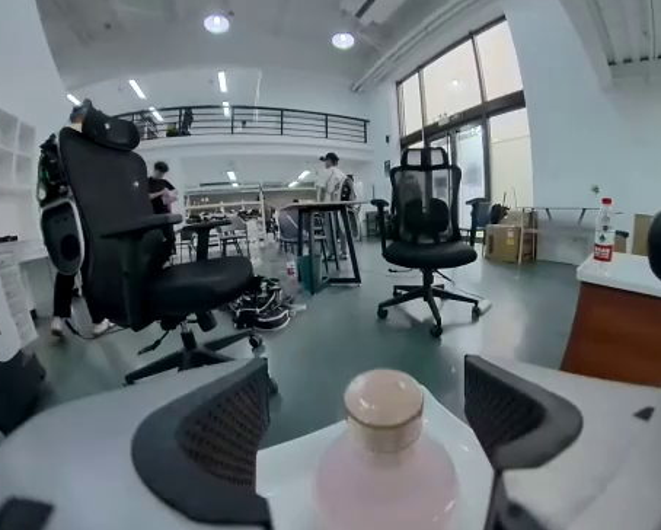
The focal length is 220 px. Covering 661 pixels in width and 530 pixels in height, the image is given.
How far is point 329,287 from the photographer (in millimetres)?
2086

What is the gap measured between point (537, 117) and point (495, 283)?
278.5cm

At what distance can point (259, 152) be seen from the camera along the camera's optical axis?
203.86 inches

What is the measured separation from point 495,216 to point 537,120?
66.50 inches

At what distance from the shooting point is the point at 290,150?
5430mm

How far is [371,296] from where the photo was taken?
1.765m

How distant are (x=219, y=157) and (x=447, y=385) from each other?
6.522 m

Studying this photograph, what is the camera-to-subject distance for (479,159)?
3.480 metres

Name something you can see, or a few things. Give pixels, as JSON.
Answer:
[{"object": "wooden cabinet", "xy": [629, 323]}, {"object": "small red-labelled bottle", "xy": [604, 232]}]

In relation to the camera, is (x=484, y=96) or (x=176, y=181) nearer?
(x=484, y=96)

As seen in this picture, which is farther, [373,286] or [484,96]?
[484,96]

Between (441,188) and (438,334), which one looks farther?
(441,188)

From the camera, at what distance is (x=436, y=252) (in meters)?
1.098

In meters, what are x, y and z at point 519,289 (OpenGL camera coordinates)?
(1.652, -0.240, -1.508)

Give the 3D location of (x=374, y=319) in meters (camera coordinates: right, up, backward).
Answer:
(0.279, -0.356, -1.376)

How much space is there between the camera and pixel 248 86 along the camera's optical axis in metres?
5.021

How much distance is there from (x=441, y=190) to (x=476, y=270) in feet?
4.544

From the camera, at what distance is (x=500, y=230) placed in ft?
8.157
